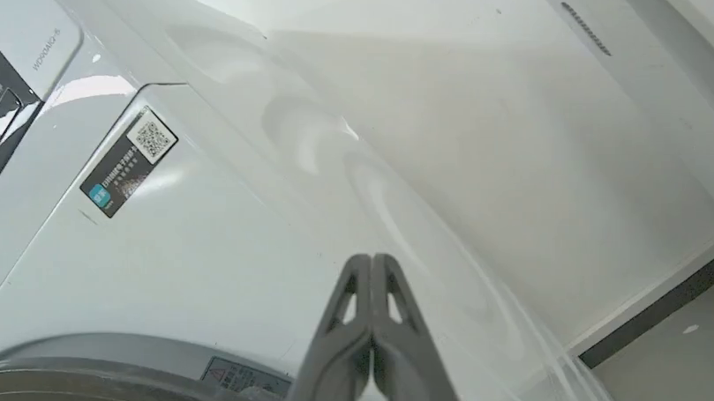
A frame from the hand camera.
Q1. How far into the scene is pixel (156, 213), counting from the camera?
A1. 245 mm

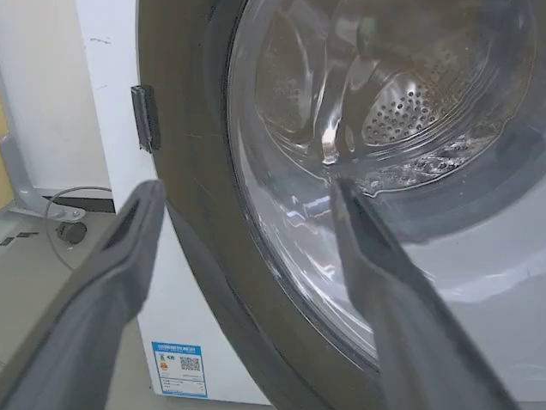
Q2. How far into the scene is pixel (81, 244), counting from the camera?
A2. 1021 mm

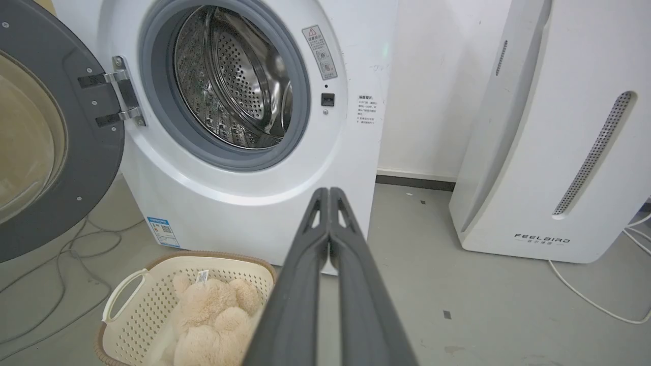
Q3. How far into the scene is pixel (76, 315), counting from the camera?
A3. 585 mm

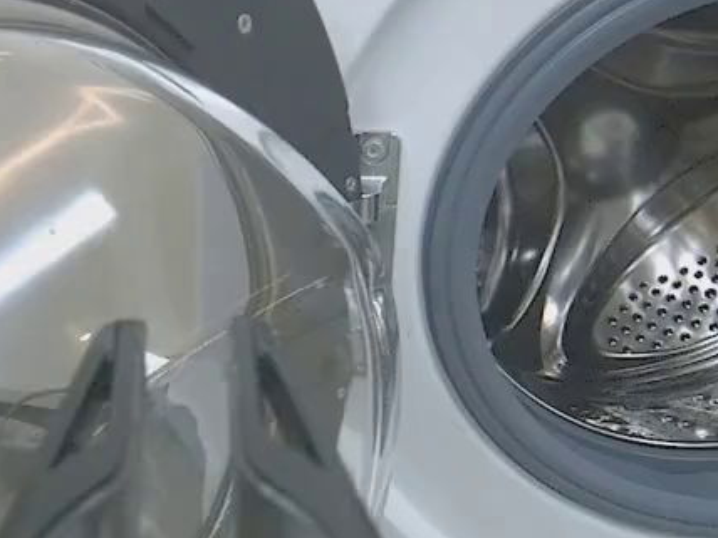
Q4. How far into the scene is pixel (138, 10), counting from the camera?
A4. 260 mm

